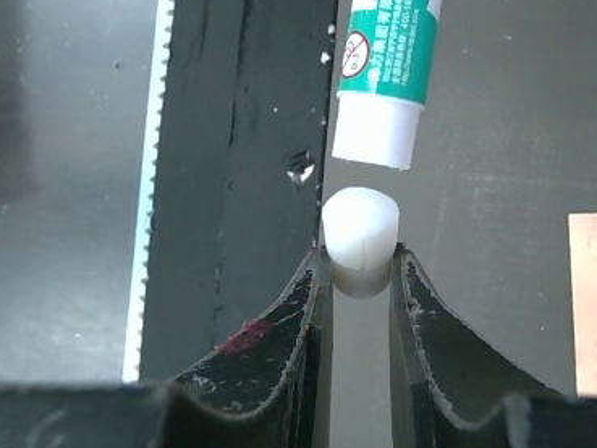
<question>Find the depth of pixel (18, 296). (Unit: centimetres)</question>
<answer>Roughly 47.4 cm.</answer>
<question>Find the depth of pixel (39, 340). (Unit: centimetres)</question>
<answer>Roughly 46.6 cm.</answer>
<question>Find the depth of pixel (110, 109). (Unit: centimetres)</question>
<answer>Roughly 43.8 cm.</answer>
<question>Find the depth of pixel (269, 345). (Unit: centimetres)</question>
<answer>Roughly 9.7 cm.</answer>
